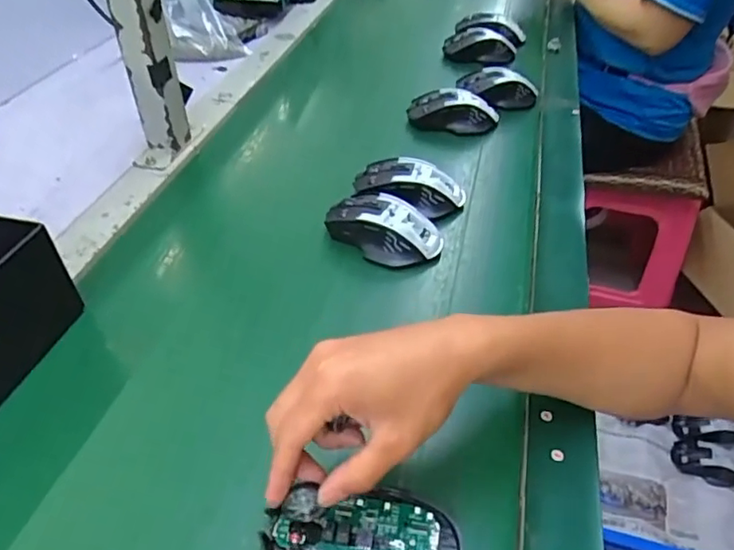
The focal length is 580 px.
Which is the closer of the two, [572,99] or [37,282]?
[37,282]

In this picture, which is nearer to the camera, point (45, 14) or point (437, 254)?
point (437, 254)

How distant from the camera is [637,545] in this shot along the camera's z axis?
2.633 feet

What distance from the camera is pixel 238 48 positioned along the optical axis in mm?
911

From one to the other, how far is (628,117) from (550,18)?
237 mm

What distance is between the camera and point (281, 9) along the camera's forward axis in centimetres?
101.0

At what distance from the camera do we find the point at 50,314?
18.64 inches

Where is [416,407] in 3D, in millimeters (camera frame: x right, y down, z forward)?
(27, 73, 313)

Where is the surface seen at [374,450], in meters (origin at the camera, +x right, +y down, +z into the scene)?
(0.005, 0.096, 0.314)

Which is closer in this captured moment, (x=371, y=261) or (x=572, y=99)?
(x=371, y=261)

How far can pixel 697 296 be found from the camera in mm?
1300

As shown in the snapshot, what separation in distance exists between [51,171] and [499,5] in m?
0.97

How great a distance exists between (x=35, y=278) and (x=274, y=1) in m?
0.69

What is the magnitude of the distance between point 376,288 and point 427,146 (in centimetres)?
25.2

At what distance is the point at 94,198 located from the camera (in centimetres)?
62.2

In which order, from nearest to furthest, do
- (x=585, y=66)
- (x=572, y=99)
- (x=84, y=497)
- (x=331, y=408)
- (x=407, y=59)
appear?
(x=331, y=408) < (x=84, y=497) < (x=572, y=99) < (x=585, y=66) < (x=407, y=59)

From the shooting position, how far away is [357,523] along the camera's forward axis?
35.5cm

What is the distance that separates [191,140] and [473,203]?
0.35 metres

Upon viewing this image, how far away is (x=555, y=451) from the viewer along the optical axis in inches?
15.51

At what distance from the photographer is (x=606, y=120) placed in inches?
42.52

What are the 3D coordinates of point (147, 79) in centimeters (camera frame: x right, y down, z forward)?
(-23.4, -20.9, 63.0)

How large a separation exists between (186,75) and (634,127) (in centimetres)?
80.1

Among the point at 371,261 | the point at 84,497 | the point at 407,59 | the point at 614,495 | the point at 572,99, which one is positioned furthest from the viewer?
the point at 407,59
